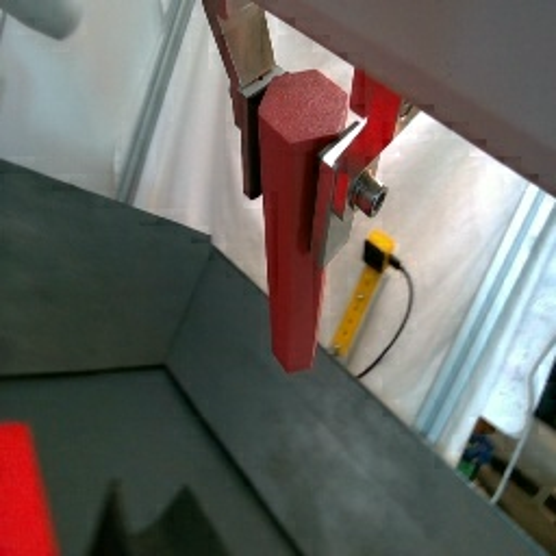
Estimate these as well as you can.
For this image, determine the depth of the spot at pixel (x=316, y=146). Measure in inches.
4.3 inches.
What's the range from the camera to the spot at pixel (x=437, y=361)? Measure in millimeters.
564 millimeters.
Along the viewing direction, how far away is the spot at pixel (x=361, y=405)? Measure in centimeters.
Roughly 52.0 centimeters.
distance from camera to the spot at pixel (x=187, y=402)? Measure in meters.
Maybe 0.549 meters.
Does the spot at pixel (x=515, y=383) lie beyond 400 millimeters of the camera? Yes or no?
Yes
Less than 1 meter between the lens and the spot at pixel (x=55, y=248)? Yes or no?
Yes
